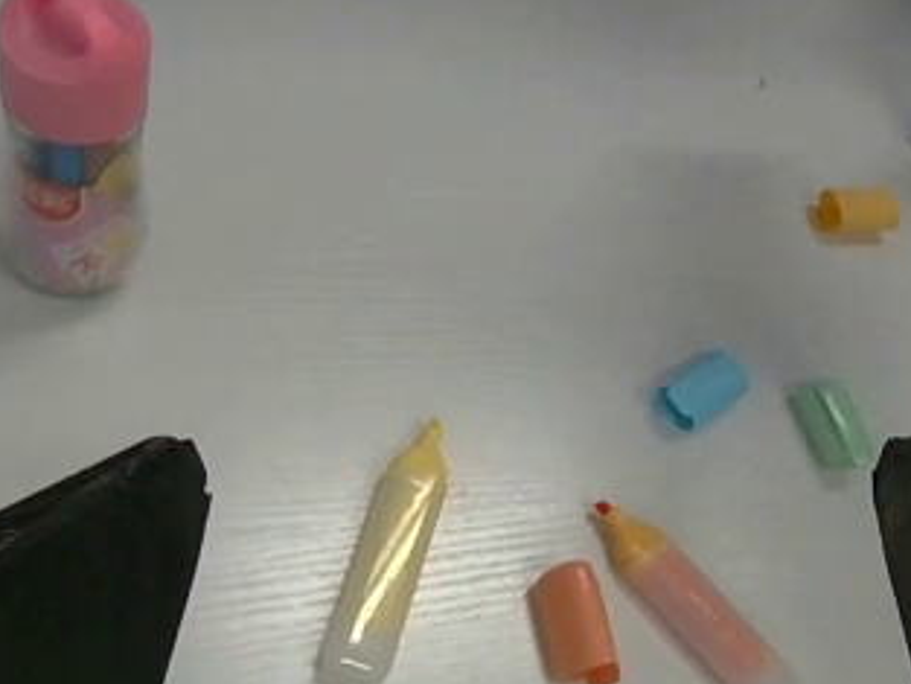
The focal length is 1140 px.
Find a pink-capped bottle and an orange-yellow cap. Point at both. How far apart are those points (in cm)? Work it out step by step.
Pink-capped bottle: at (71, 39), depth ~ 31.0 cm
Orange-yellow cap: at (569, 606), depth ~ 40.3 cm
Difference in the image plane ~ 22.3 cm
Depth difference = 40.3 - 31.0 = 9.3 cm
Straight-line distance = sqrt(difference in the image plane**2 + depth difference**2) = sqrt(22.3**2 + 9.3**2) = 24.2 cm
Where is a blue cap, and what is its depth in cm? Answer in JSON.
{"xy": [705, 388], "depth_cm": 47.5}
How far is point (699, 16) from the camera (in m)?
0.62
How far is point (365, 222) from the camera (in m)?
0.47
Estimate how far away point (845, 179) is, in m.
0.59
